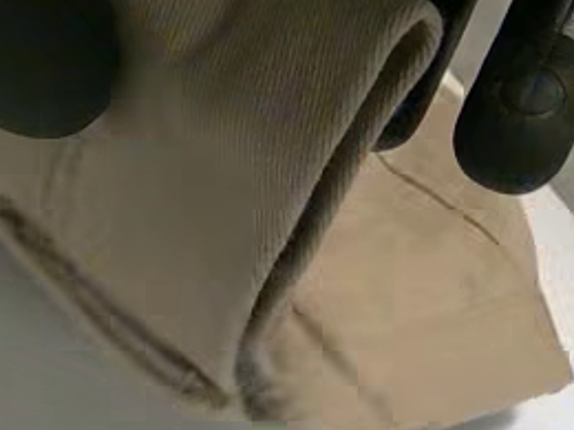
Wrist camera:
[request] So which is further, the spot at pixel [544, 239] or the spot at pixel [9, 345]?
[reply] the spot at pixel [544, 239]
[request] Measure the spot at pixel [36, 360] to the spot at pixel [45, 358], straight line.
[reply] ~0.3 cm
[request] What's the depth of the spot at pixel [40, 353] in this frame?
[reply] ~23.7 cm
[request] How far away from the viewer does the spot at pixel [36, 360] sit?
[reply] ~23.4 cm
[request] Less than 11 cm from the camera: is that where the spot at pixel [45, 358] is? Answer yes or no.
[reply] no
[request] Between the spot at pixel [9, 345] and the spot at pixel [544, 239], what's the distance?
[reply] ~46.3 cm
